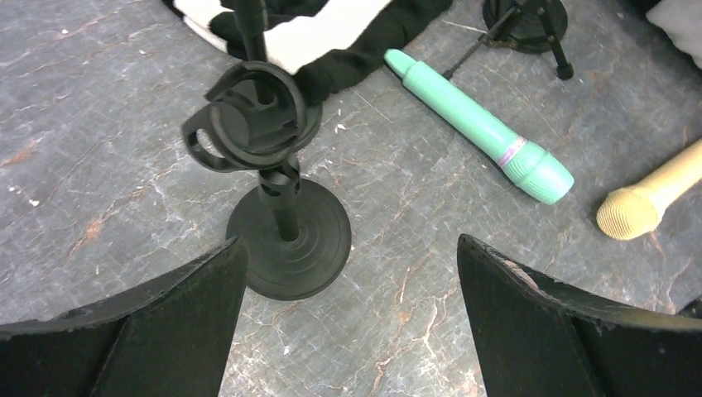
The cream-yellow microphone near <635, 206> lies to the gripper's right.
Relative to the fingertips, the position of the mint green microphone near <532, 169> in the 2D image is higher.
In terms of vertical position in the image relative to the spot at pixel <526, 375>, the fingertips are further up.
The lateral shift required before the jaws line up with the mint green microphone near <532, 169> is 0.17 m right.
